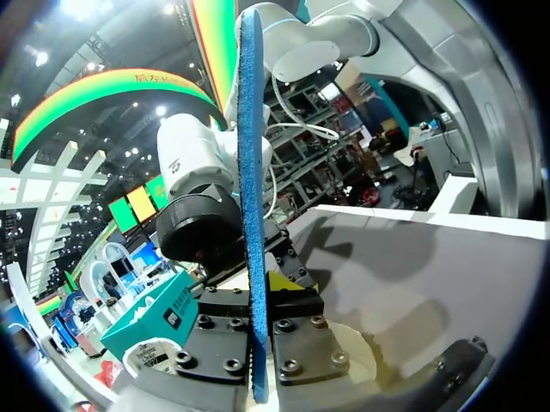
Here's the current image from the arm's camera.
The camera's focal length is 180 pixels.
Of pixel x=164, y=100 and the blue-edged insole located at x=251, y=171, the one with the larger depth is pixel x=164, y=100.
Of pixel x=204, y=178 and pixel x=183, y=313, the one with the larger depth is pixel x=183, y=313.
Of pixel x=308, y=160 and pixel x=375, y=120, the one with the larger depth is pixel x=375, y=120.
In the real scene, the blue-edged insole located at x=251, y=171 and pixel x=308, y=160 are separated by 2.3 meters, point to point.
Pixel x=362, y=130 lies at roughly 4.3 meters from the camera.
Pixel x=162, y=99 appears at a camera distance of 4.0 meters.
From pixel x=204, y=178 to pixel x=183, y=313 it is 0.5 meters.
